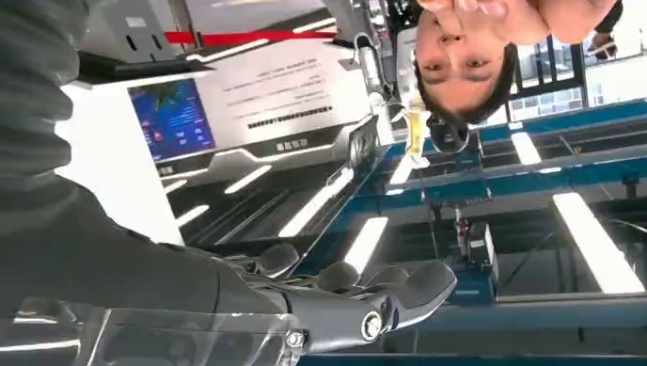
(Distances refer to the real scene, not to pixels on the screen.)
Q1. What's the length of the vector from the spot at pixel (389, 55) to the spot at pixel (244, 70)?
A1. ~3.86 meters

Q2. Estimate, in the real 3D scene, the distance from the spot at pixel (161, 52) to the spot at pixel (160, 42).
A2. ~0.03 meters

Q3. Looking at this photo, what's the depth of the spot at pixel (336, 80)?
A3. ~5.33 meters

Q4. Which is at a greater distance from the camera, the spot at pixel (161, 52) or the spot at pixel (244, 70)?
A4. The spot at pixel (244, 70)

